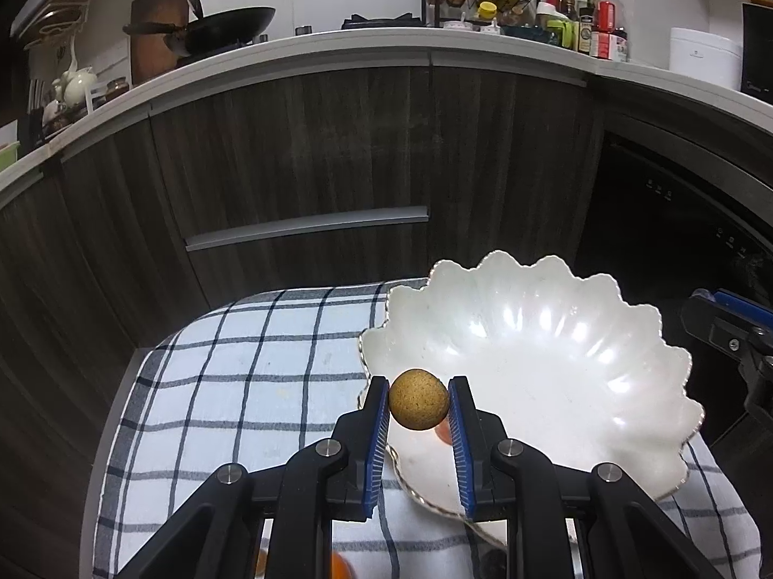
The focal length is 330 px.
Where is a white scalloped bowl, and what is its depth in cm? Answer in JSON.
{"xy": [581, 376], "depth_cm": 28.8}
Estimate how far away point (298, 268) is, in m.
0.745
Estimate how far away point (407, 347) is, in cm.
28.8
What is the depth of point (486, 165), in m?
0.662
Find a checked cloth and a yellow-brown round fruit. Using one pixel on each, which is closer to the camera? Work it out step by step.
Checked cloth: pixel (260, 376), depth ~ 29.2 cm
Yellow-brown round fruit: pixel (417, 393), depth ~ 10.9 cm
Comparison: 10.9 < 29.2
Closer: yellow-brown round fruit
